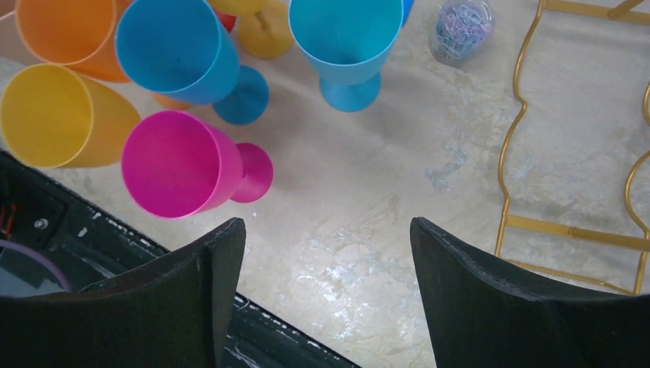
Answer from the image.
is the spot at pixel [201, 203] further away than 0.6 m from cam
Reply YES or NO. NO
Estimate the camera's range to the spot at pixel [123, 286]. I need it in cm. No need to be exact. Maybe 7 cm.
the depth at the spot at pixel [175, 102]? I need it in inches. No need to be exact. That's 17 in.
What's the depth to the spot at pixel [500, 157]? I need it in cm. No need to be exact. I'd say 38 cm.
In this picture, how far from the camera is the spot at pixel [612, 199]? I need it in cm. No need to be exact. It's roughly 39 cm from the lens.
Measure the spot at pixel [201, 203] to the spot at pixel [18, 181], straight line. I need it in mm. I'd say 325 mm.
